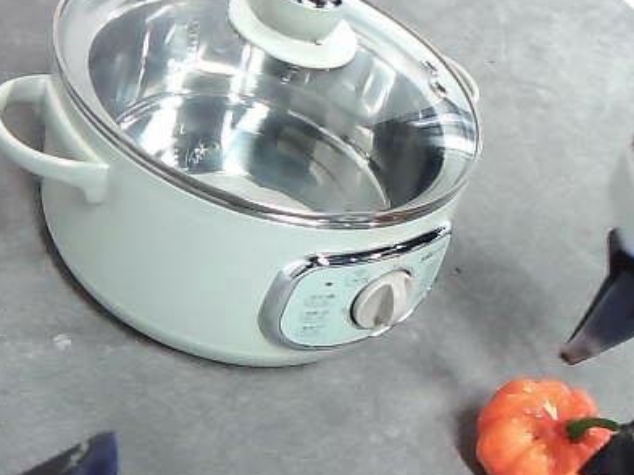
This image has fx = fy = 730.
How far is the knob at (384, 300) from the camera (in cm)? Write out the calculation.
Real size: about 4.0 cm
Edge pixels: (359, 326), (411, 274)
Apparent size = sqrt((411 - 359)^2 + (326 - 274)^2) = 74 px
Distance = focal length * real size / apparent size = 730 * 4.0 / 74 = 39.5 cm
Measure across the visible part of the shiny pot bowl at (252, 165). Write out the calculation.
Real size: about 24.4 cm
Edge pixels: (55, 16), (424, 293)
Apparent size = sqrt((424 - 55)^2 + (293 - 16)^2) = 461 px
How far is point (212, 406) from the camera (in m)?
0.420
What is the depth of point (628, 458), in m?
0.125
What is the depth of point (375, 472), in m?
0.426
